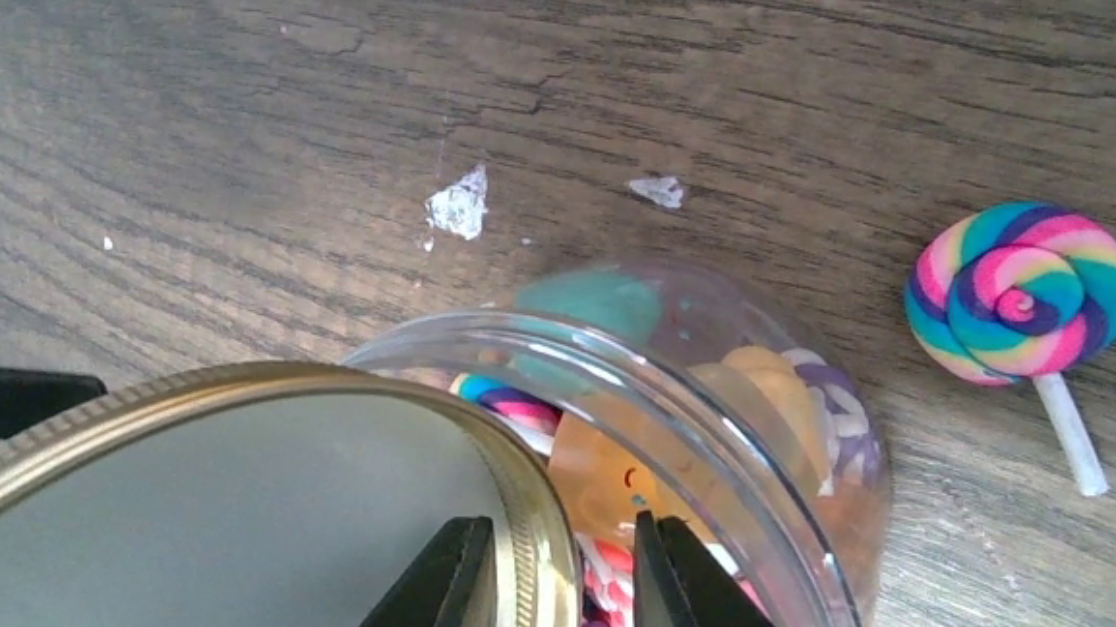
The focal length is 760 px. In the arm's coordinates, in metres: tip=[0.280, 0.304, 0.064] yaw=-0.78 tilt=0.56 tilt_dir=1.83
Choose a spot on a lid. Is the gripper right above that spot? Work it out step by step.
Lid: at (149, 591)
Going straight down, the gripper lands at: (611, 516)
Gap right in the image ~ -0.025 m
Gap up in the image ~ 0.009 m (as if seen from straight overhead; perspective puts the point's pixel below the landing spot)
Image right, in the arm's axes = (cos(yaw), sin(yaw)) = (cos(-0.78), sin(-0.78)) = (0.711, -0.703)
Image up, in the arm's axes = (-sin(yaw), cos(yaw)) = (0.703, 0.711)
Move = gap right * image right + gap up * image up = -0.025 * (0.711, -0.703) + 0.009 * (0.703, 0.711) = (-0.011, 0.024) m
Target = tip + move = (0.280, 0.304) + (-0.011, 0.024) = (0.269, 0.328) m
Length of the move = sqrt((-0.011)**2 + 0.024**2) = 0.026 m
Lined up (within 0.02 m)? 0.026 >= 0.02, so no
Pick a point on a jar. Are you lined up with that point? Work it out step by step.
Jar: at (668, 388)
Going straight down, the gripper lands at: (611, 516)
Gap right in the image ~ 0.009 m
Gap up in the image ~ 0.022 m
Image right, in the arm's axes = (cos(yaw), sin(yaw)) = (cos(-0.78), sin(-0.78)) = (0.711, -0.703)
Image up, in the arm's axes = (-sin(yaw), cos(yaw)) = (0.703, 0.711)
Move = gap right * image right + gap up * image up = 0.009 * (0.711, -0.703) + 0.022 * (0.703, 0.711) = (0.022, 0.009) m
Target = tip + move = (0.280, 0.304) + (0.022, 0.009) = (0.302, 0.313) m
Length of the move = sqrt(0.022**2 + 0.009**2) = 0.024 m
Lined up (within 0.02 m)? 0.024 >= 0.02, so no
